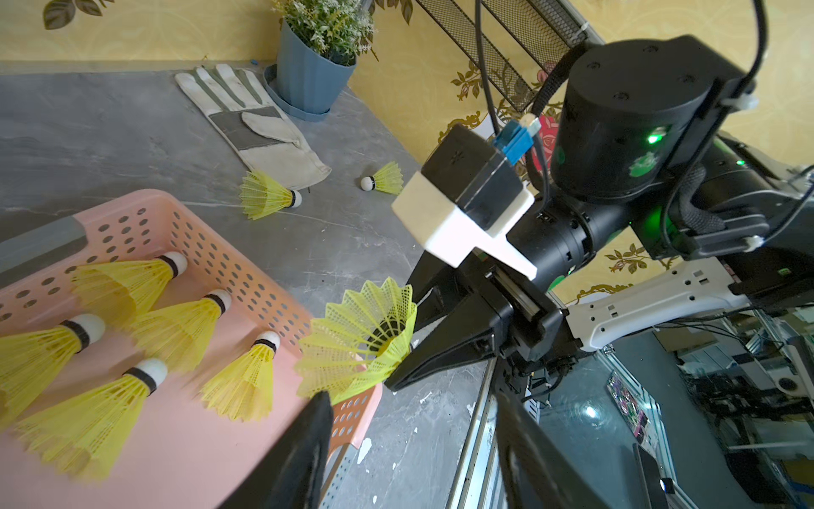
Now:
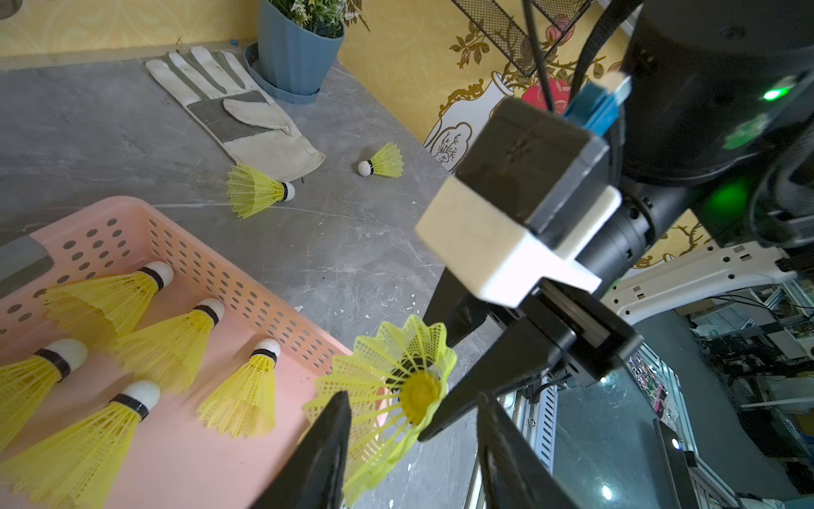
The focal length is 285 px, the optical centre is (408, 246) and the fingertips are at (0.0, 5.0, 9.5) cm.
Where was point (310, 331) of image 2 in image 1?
[310, 325]
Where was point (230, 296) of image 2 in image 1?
[238, 288]
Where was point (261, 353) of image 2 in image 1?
[262, 342]
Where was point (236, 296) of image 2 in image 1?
[244, 288]
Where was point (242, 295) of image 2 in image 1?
[250, 287]
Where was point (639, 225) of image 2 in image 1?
[578, 234]
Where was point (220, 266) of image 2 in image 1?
[234, 258]
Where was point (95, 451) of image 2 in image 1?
[110, 415]
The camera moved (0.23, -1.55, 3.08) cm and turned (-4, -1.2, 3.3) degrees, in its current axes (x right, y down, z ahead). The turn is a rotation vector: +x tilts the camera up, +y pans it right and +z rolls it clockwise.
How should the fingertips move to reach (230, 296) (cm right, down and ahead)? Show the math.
In image 1: (238, 288)
Lens distortion: small
Without the rotation = (238, 288) rotated by (4, 1.2, -3.3) degrees = (250, 277)
Shift in x = 250 - 230 = 20 px
Pixels from centre = 250 - 408 = -158 px
Depth = (focal length * move right - pixels from centre * move ahead) / shift = (285 * 0.23 - (-158) * 3.08) / 20 = (65.55 - (-486.64)) / 20 = 552.19 / 20 = 27.6 cm
Right of the camera: about -17.3 cm
Down from the camera: about 4.5 cm
Offset = (right, down, depth) - fingertips = (-17.3, 4.5, 27.6) - (0.0, 5.0, 9.5) = (-17.3, -0.5, 18.1) cm
Between the fingers? no
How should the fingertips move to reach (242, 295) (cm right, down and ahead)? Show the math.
In image 1: (250, 287)
Lens distortion: small
Without the rotation = (250, 287) rotated by (4, 1.2, -3.3) degrees = (261, 275)
Shift in y = 275 - 295 = -20 px
Pixels from centre = 275 - 246 = 29 px
Depth = (focal length * move down - pixels from centre * move ahead) / shift = (285 * (-1.55) - 29 * 3.08) / (-20) = (-441.75 - 89.32) / (-20) = -531.07 / (-20) = 26.6 cm
Right of the camera: about -15.6 cm
Down from the camera: about 4.3 cm
Offset = (right, down, depth) - fingertips = (-15.6, 4.3, 26.6) - (0.0, 5.0, 9.5) = (-15.6, -0.7, 17.1) cm
Between the fingers? no
